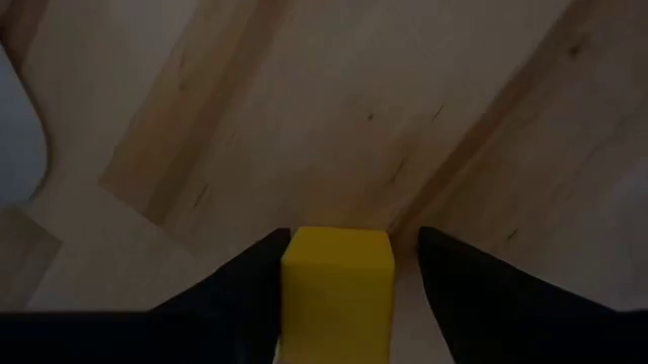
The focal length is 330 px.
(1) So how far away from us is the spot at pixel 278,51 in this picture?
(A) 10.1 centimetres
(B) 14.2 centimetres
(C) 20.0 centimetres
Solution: (A) 10.1 centimetres
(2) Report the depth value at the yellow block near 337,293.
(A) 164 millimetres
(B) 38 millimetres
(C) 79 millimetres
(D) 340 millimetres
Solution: (C) 79 millimetres
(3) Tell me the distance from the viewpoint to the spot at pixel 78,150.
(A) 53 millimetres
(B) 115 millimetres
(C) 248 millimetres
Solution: (B) 115 millimetres
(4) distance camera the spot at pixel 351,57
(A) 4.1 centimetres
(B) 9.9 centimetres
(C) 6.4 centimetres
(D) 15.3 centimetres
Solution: (B) 9.9 centimetres
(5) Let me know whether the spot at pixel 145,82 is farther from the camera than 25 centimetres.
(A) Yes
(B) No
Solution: (B) No
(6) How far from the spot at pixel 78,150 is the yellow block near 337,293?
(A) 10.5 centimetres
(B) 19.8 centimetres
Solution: (A) 10.5 centimetres
